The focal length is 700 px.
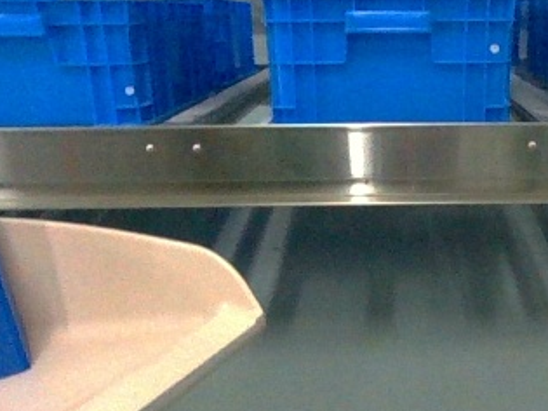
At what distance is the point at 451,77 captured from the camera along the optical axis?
895 mm

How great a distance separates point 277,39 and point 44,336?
0.678 meters

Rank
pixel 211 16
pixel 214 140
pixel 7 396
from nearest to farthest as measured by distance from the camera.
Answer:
pixel 7 396
pixel 214 140
pixel 211 16

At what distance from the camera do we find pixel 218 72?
1.425 metres

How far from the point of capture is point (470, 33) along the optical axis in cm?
87.7

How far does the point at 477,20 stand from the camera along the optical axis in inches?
34.30

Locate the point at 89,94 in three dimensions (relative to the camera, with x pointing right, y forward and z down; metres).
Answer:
(-0.244, 1.024, -0.145)

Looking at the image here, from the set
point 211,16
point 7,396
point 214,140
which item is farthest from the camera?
point 211,16

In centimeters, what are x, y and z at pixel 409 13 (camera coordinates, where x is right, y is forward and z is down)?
(16.9, 88.1, -23.8)

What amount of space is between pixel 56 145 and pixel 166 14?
12.71 inches

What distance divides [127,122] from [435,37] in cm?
43.6

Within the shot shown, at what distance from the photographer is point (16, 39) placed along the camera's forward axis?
3.315ft

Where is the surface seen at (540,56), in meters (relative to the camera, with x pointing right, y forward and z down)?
(0.531, 1.370, -0.302)

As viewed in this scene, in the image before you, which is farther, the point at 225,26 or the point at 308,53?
the point at 225,26

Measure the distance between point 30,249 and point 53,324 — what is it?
33 millimetres

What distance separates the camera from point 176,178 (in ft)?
3.021

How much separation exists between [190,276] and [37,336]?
0.226 feet

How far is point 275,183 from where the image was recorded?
0.905 m

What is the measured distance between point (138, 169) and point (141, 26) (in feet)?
0.759

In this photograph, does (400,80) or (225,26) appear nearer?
(400,80)

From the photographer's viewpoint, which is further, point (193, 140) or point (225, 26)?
point (225, 26)

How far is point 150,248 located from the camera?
0.309 metres

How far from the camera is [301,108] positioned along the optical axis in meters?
0.947
